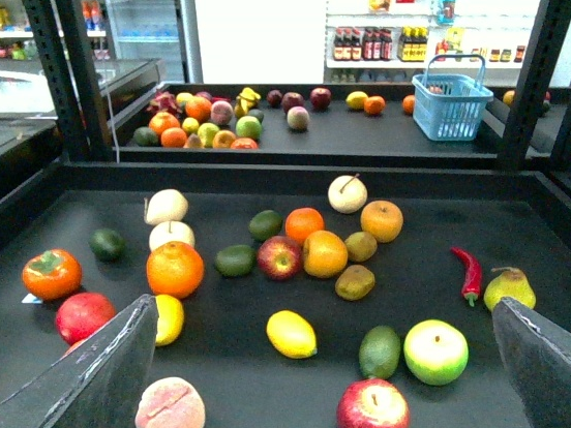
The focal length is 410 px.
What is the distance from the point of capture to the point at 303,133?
143.3 cm

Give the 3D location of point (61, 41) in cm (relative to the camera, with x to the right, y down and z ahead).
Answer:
(-49.6, -38.2, 91.3)

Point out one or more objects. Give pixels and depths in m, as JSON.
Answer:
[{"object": "lemon", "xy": [291, 334], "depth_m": 0.600}, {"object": "red apple", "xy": [371, 417], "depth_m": 0.461}, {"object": "green apple", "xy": [433, 352], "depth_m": 0.545}, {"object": "red chilli", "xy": [470, 274], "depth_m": 0.739}, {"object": "avocado", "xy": [381, 352], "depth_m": 0.565}, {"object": "blue basket", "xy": [453, 105], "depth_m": 1.309}]

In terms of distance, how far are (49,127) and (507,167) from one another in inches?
46.40

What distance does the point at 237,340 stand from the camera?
639 mm

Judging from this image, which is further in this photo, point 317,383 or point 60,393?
point 317,383

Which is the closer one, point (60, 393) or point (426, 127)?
point (60, 393)

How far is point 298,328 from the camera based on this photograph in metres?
0.606

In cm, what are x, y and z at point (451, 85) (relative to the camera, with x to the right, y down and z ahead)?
(62.2, -48.3, 153.6)

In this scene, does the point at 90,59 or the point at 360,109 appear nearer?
the point at 90,59

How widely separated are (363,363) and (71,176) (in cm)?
87.7

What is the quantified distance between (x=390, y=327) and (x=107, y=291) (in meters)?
0.499

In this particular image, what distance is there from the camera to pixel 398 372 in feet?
1.892

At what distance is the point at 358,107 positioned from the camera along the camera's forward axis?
1671mm

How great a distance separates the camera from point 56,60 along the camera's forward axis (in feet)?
2.974

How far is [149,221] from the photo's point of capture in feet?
2.952

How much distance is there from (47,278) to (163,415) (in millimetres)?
354

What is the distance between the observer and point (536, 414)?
87 millimetres
